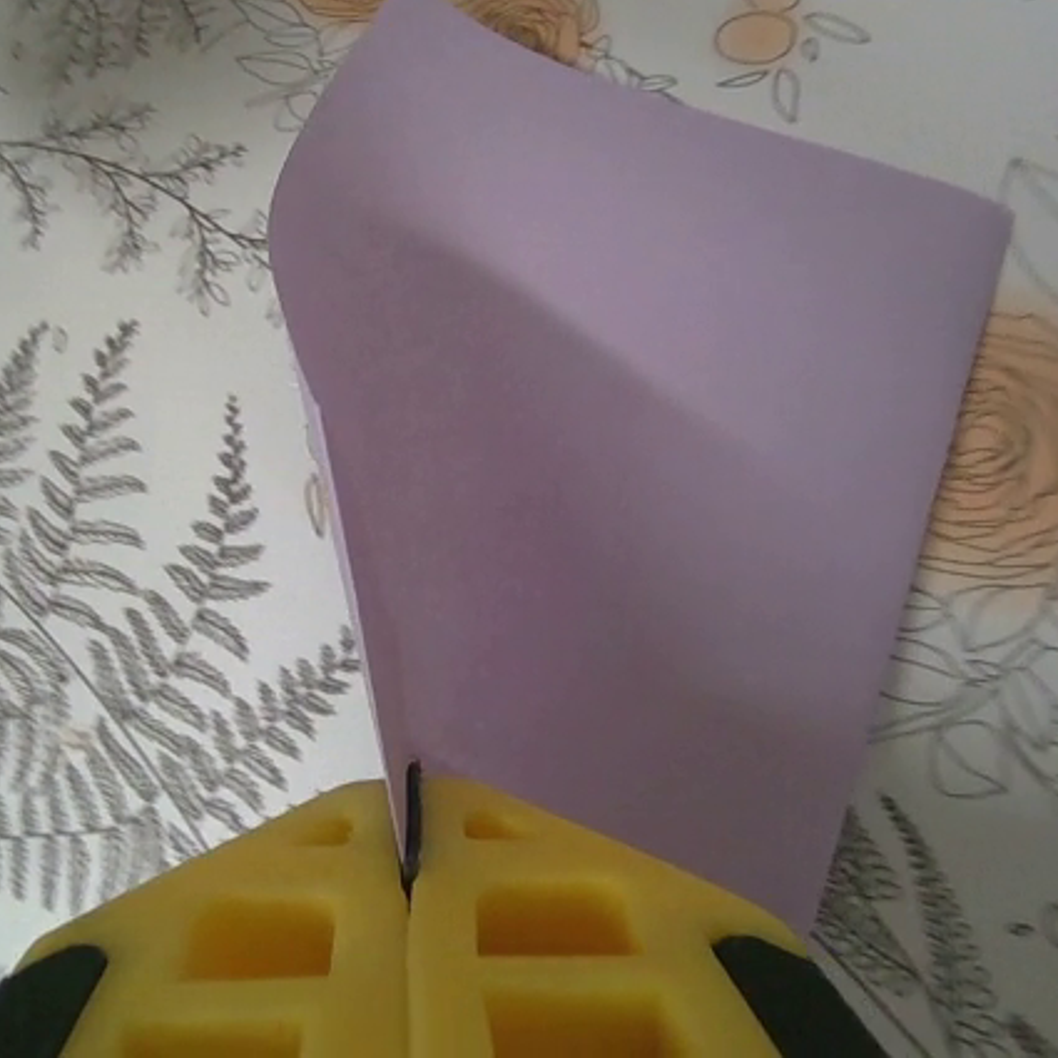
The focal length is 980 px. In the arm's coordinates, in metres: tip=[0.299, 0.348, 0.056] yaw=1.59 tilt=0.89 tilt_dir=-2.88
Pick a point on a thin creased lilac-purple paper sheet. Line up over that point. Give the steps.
Thin creased lilac-purple paper sheet: pixel (633, 349)
Where the gripper would land: (493, 844)
Gap right in the image ≈ 0.027 m
Gap up in the image ≈ 0.068 m
Image right, in the arm's axes = (cos(yaw), sin(yaw)) = (cos(1.59), sin(1.59)) = (-0.019, 1.000)
Image up, in the arm's axes = (-sin(yaw), cos(yaw)) = (-1.000, -0.019)
Move = gap right · image right + gap up · image up = 0.027 · (-0.019, 1.000) + 0.068 · (-1.000, -0.019) = (-0.069, 0.026) m
Goal = tip + move = (0.299, 0.348) + (-0.069, 0.026) = (0.230, 0.374) m
Distance to move = √((-0.069)² + 0.026²) = 0.074 m
Lined up before moving (within 0.02 m)? 0.074 ≥ 0.02, so no
